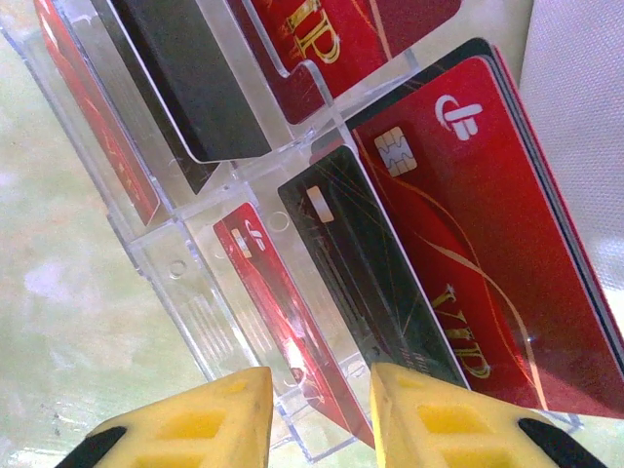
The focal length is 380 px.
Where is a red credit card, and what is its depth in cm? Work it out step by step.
Pixel: (445, 156)
Edge pixels: (417, 90), (556, 409)
Size in the image = √((556 - 417)² + (409 - 90)²) = 348 px
True size ≈ 8.4 cm
Depth = focal length · true size / size in the image = 380 · 8.4 / 348 = 9.2 cm
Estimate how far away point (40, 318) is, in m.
0.166
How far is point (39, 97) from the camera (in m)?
0.162
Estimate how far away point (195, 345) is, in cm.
17.7
